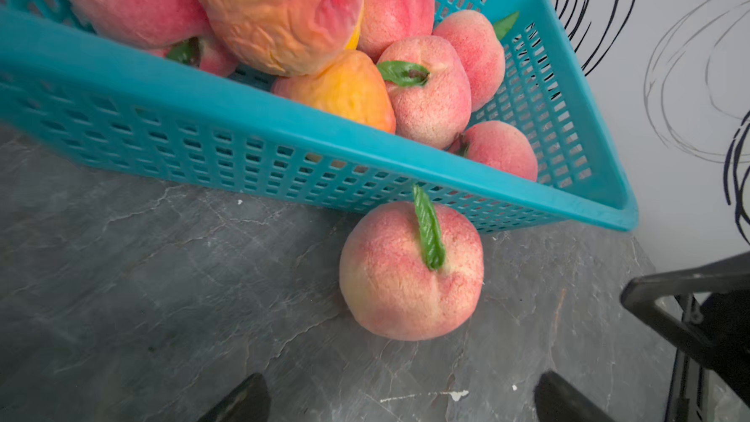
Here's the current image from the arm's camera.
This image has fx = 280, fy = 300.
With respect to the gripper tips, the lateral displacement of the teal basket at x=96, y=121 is 10.3 centimetres left.
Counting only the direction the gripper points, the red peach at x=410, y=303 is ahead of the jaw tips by 3.8 centimetres.
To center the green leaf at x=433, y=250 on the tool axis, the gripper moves 1.6 centimetres right and 1.5 centimetres up.
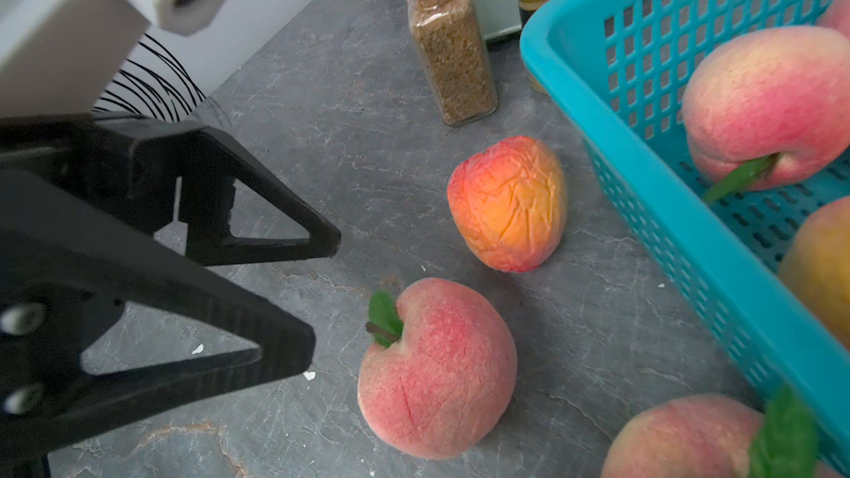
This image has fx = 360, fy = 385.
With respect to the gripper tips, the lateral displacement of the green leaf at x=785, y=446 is 9.1 centimetres right.
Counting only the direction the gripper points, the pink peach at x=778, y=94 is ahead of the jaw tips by 10.9 centimetres.
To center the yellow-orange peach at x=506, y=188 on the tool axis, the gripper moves 2.7 centimetres right and 3.7 centimetres up.
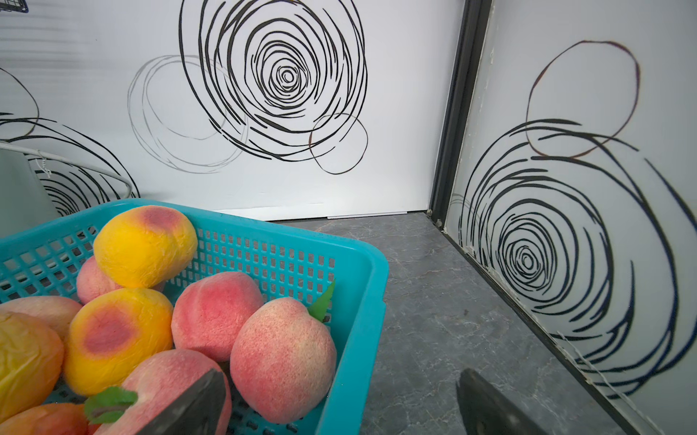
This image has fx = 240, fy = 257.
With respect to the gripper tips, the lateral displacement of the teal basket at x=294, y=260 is 4.9 centimetres left.
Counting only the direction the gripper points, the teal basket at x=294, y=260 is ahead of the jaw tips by 13.5 centimetres.
